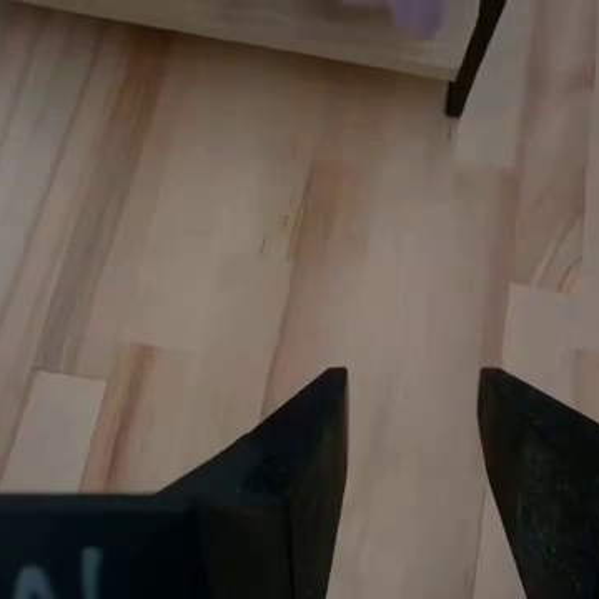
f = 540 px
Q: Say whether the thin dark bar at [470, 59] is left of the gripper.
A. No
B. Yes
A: A
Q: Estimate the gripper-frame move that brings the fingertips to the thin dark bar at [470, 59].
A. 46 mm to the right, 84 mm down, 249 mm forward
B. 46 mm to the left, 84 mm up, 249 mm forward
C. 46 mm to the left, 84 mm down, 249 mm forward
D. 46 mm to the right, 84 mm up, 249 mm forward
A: D
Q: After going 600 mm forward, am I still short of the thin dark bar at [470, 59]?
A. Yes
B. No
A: B
